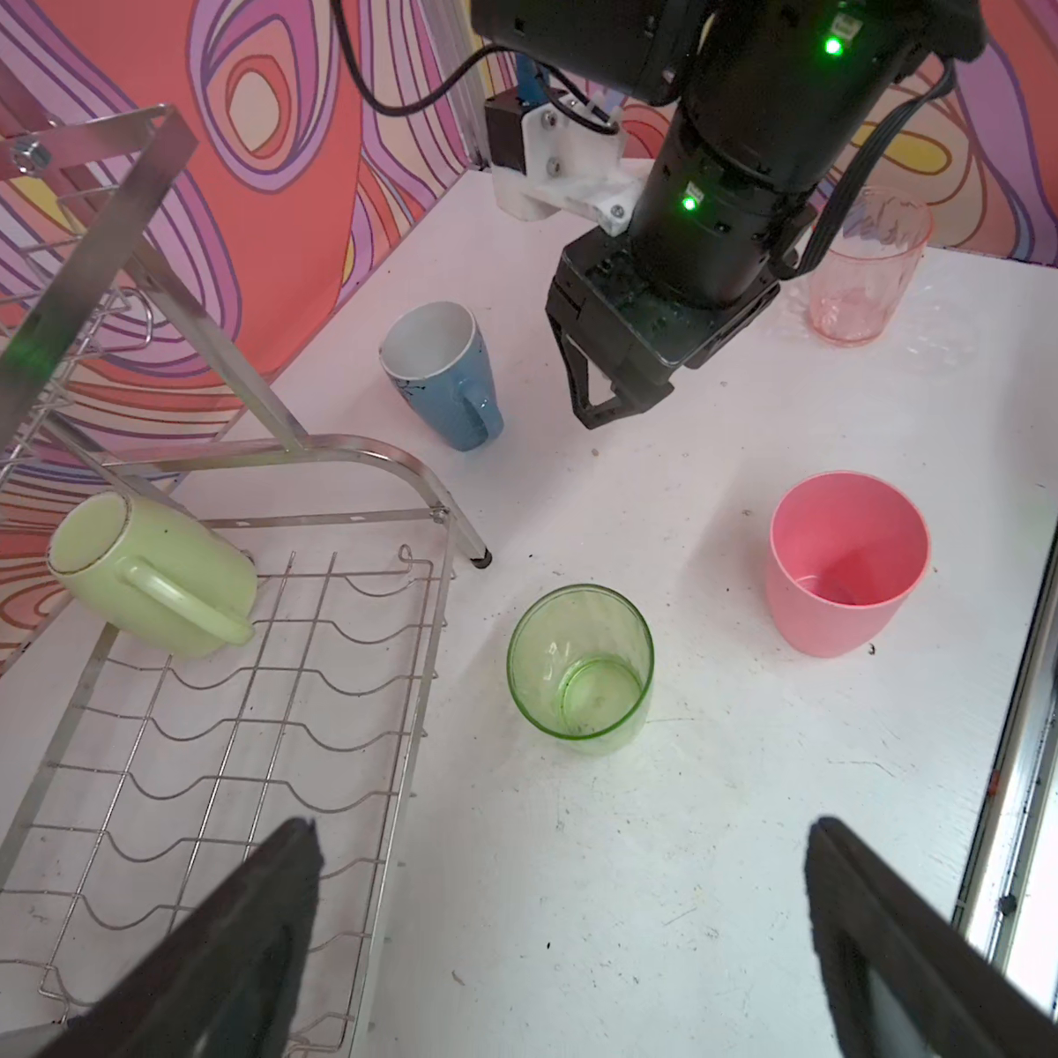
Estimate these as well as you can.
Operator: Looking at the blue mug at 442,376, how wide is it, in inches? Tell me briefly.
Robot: The blue mug at 442,376 is roughly 3 inches across.
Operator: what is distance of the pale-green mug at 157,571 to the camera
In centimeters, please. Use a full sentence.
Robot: The pale-green mug at 157,571 is at a depth of 36 centimeters.
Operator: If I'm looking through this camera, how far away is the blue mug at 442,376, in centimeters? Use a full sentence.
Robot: In this image, the depth of the blue mug at 442,376 is roughly 45 centimeters.
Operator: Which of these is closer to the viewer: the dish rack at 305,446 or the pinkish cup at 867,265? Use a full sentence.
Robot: When the dish rack at 305,446 and the pinkish cup at 867,265 are compared by distance to the camera, the closer is the dish rack.
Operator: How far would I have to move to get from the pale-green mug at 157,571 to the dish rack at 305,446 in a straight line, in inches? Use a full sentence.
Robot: The real-world distance between the pale-green mug at 157,571 and the dish rack at 305,446 is approximately 5 inches.
